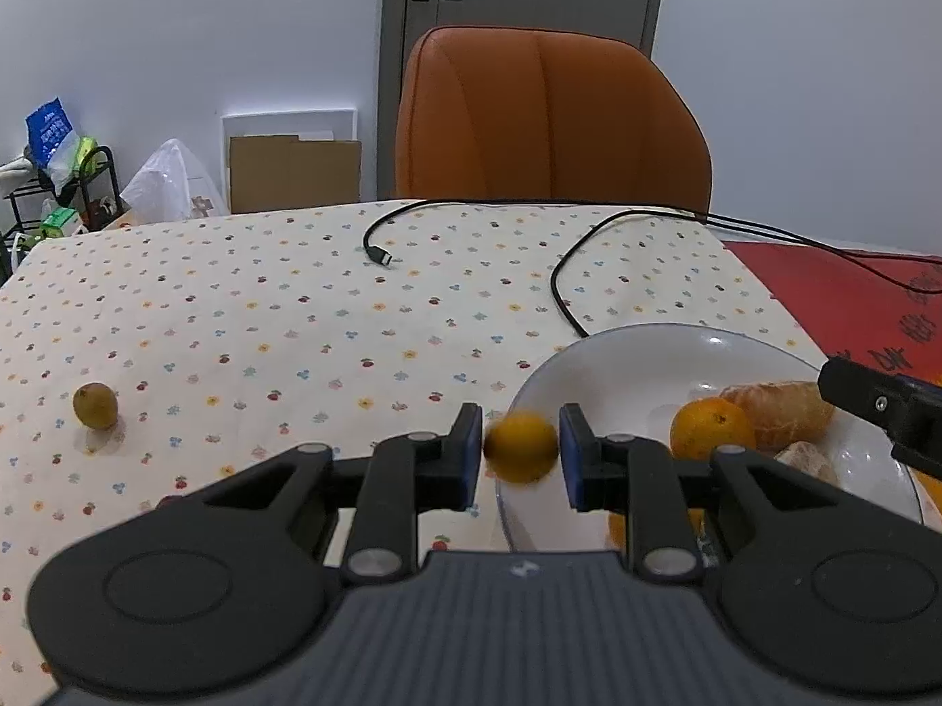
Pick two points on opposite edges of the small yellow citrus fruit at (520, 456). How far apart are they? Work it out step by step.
Actual span ≈ 2.1 cm
Endpoints: (520, 410), (520, 485)
Apparent span = 485 - 410 = 75 px
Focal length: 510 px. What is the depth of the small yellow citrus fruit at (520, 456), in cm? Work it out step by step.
Depth = focal length · actual span / apparent span = 510 · 2.1 / 75 = 14.3 cm
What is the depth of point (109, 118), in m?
1.21
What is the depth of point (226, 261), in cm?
34.4
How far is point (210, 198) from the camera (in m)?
1.32
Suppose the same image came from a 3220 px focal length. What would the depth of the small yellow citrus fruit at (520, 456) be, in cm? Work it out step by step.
Depth = focal length · actual span / apparent span = 3220 · 2.1 / 75 = 90.2 cm
